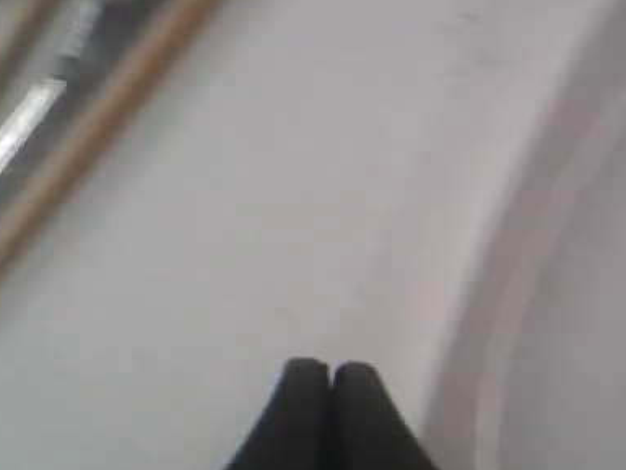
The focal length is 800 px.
- Camera distance of the surface at (93, 365)? I need it in metres. Tell me briefly.
- Maybe 0.263 m.
- The surface at (204, 2) is how far from the camera? I need it in metres. Tell me briefly.
- Roughly 0.262 m from the viewpoint.
- Would you say the surface at (275, 220) sits under 0.5 m away from the camera? Write 1 for yes and 0 for no.
- 1
- What is the distance between the camera and the surface at (52, 23)? I need it in metres. Tell me briefly.
- About 0.263 m from the camera.
- Estimate the distance between the camera and the surface at (462, 134). I need it in metres. Answer in a sentence.
- The depth is 0.256 m.
- how far is the surface at (462, 134) from the surface at (93, 365) in real life
I need it in metres. Tell me briefly.
- ~0.141 m
